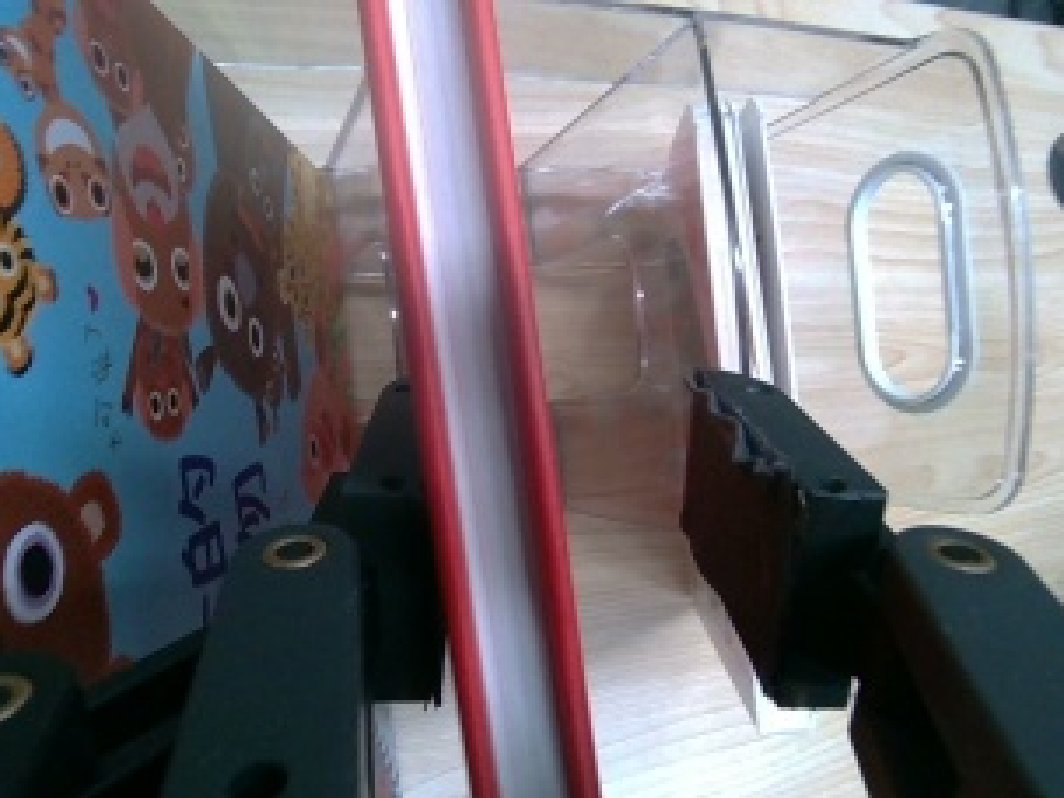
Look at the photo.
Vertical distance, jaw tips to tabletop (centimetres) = 19.1
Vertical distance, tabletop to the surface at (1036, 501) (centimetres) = 0.0
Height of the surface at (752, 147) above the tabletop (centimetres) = 12.6
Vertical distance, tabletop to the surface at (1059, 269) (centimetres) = 0.0
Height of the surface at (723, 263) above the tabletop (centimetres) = 12.7
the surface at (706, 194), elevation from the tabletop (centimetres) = 12.6
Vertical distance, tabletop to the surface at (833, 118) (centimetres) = 9.7
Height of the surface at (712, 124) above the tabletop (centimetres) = 12.7
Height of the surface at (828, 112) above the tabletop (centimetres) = 9.5
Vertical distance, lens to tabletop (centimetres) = 29.1
